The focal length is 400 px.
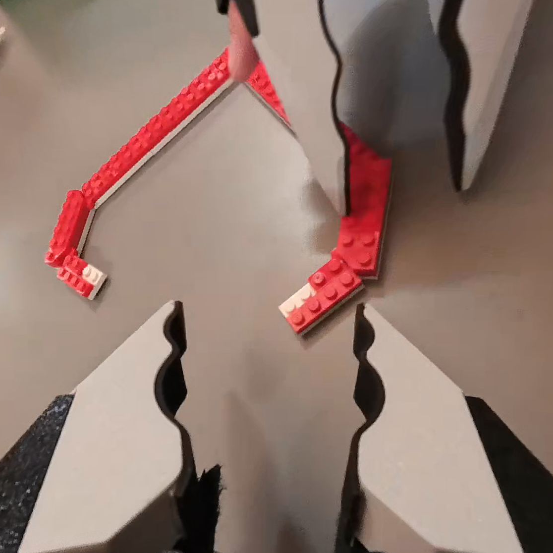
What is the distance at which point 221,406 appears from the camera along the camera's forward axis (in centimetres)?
16.2

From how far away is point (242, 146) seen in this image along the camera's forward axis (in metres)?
0.223

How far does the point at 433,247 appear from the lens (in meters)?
0.157

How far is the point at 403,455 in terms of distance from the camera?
72 millimetres

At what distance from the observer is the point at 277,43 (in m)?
0.134

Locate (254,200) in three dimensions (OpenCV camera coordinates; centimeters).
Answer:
(-1.1, -3.4, 20.4)

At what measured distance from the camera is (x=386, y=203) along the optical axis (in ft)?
0.552

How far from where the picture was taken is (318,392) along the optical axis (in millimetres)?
149

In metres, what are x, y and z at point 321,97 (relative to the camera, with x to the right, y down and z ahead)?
(0.014, -0.055, 0.139)

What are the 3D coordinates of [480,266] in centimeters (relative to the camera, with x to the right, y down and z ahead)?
(7.3, -0.2, 14.7)

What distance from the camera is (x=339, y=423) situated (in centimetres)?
14.1

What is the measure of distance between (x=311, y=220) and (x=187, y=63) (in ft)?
0.506

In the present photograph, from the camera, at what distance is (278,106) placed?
0.716 feet
